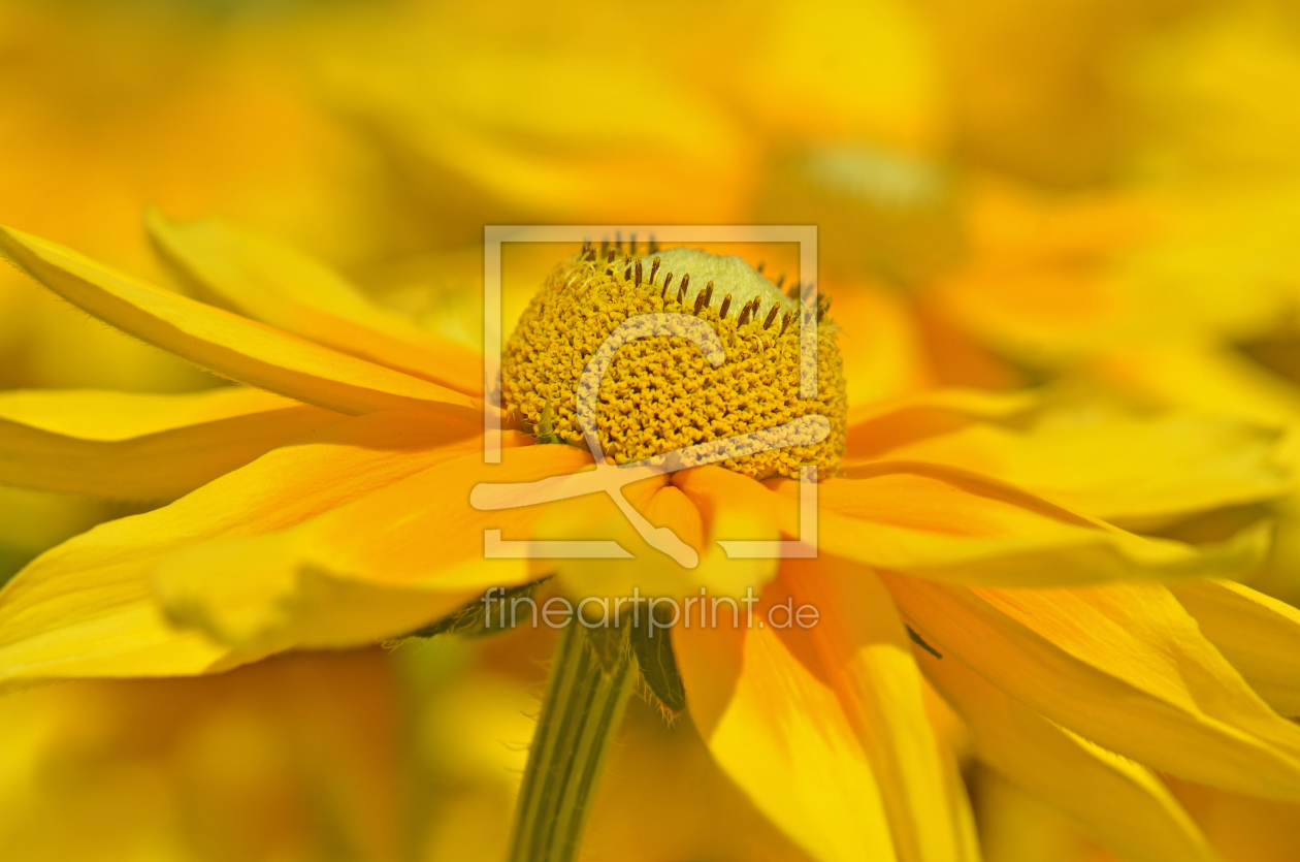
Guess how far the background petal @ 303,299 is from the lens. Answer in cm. 13.3
